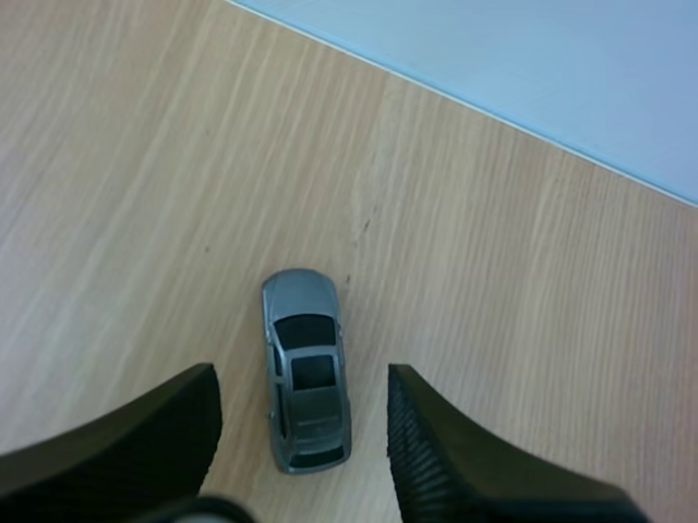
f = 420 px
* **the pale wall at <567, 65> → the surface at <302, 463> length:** 0.19 meters
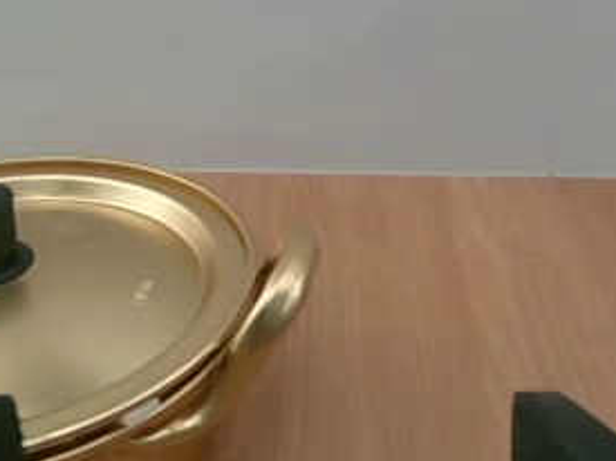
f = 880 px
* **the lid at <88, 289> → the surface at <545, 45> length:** 0.29 meters
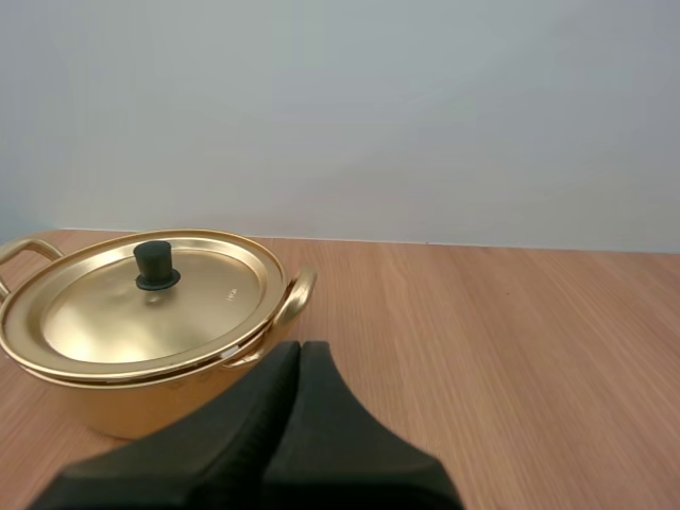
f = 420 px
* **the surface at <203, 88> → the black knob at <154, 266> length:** 0.24 meters
